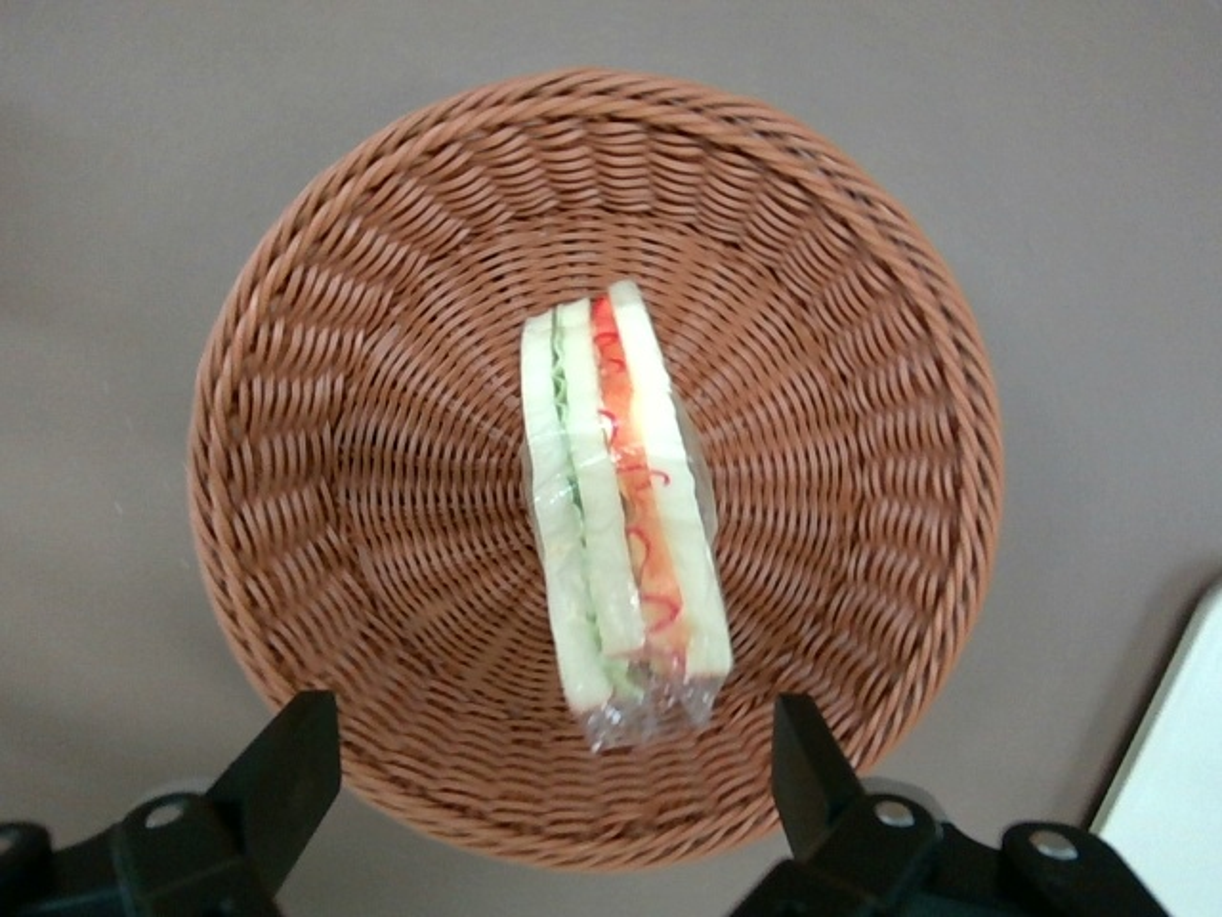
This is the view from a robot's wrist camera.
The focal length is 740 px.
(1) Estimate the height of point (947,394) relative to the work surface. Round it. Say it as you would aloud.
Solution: Five centimetres.
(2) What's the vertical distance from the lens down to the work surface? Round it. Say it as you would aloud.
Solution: Thirty-one centimetres.
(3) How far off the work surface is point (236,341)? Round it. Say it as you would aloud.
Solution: Six centimetres.
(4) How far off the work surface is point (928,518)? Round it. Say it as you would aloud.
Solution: Four centimetres.
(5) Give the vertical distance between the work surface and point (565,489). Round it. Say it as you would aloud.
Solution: Nine centimetres.
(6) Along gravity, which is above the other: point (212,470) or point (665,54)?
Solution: Point (212,470).
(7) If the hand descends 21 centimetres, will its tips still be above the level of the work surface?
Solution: No.
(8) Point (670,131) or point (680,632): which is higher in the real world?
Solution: Point (680,632).
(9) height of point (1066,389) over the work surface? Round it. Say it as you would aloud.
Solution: Zero centimetres.
